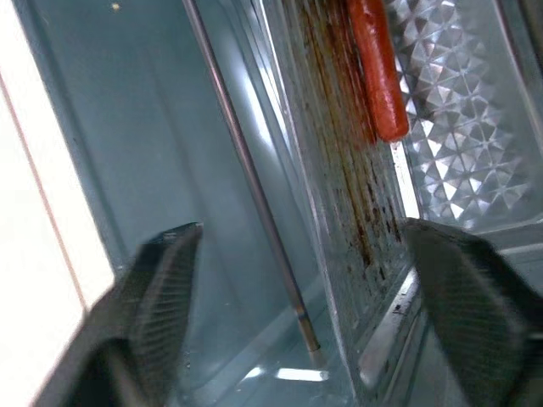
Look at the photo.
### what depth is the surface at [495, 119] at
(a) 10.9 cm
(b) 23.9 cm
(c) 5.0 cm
b

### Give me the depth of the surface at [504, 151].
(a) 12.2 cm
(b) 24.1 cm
b

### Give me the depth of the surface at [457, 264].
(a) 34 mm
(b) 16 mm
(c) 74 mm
c

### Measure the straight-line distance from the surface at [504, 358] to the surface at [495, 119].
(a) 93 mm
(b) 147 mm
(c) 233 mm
c

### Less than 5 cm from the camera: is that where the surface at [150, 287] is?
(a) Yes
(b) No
b

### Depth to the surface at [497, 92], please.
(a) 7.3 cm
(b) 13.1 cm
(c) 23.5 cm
c

